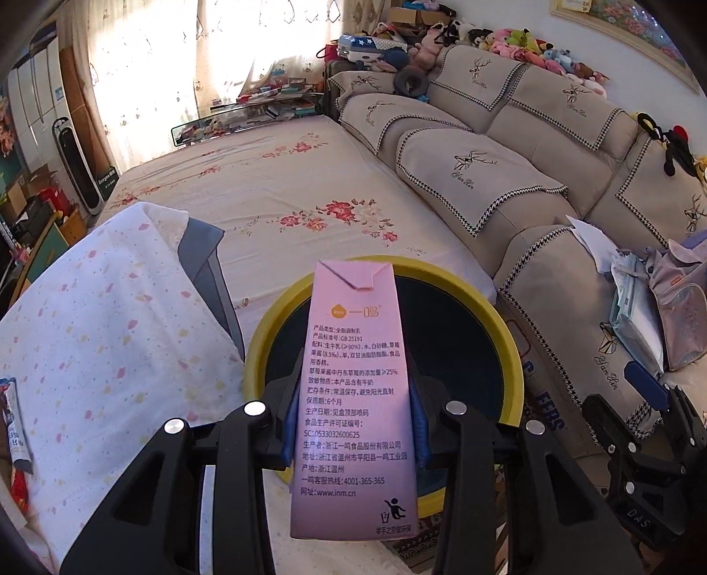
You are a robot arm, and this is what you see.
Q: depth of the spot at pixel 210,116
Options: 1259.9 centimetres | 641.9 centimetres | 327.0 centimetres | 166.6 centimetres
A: 166.6 centimetres
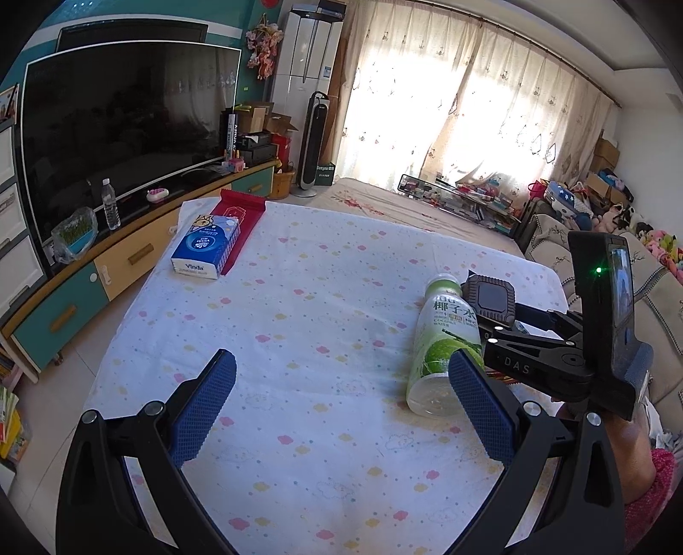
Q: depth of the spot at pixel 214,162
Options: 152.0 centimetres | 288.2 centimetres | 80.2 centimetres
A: 152.0 centimetres
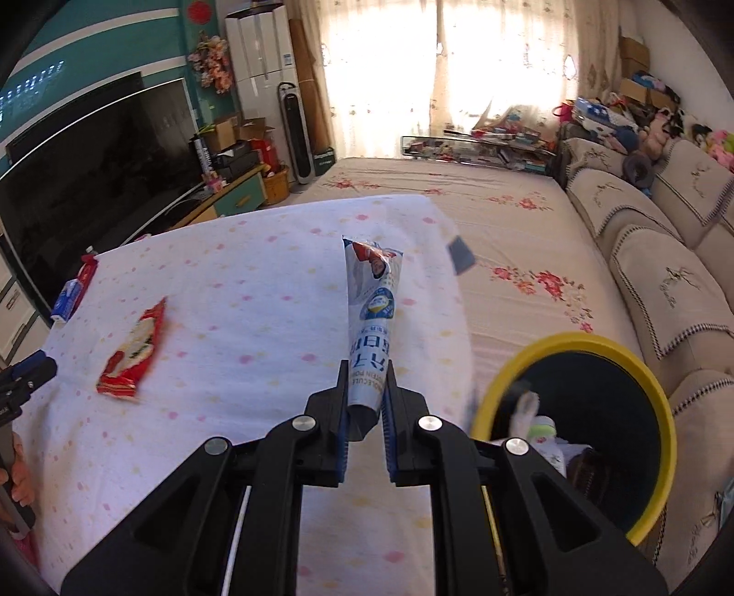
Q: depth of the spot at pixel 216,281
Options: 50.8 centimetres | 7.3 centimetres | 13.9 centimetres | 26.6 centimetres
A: 26.6 centimetres
